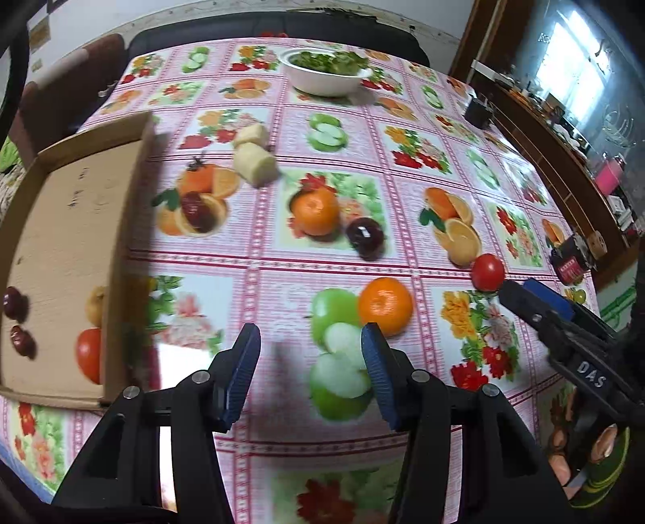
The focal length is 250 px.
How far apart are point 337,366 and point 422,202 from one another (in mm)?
181

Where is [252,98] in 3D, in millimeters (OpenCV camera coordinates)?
(-83, -240, 295)

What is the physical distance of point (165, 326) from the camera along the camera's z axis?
140 mm

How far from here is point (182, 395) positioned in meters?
0.064

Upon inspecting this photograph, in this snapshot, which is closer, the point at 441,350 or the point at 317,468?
the point at 317,468

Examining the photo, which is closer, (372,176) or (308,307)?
(308,307)

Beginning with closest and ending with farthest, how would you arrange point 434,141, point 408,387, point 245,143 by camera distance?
point 408,387 < point 245,143 < point 434,141

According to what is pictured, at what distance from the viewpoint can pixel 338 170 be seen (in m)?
0.234

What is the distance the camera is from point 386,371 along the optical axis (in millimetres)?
81

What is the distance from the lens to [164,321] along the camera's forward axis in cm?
14.1

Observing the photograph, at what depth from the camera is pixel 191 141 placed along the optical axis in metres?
0.235

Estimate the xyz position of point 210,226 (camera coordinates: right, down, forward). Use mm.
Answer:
(-79, -30, 183)

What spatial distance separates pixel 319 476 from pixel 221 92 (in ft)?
1.514

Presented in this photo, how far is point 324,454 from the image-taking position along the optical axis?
0.113 metres

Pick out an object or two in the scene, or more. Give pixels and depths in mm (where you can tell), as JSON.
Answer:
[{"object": "tomato", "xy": [90, 355]}, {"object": "fruit-print tablecloth", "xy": [258, 258], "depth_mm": 175}, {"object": "cardboard tray", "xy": [61, 226]}]

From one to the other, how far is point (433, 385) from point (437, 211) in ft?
0.665

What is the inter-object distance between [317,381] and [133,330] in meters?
0.126

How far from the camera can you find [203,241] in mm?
175
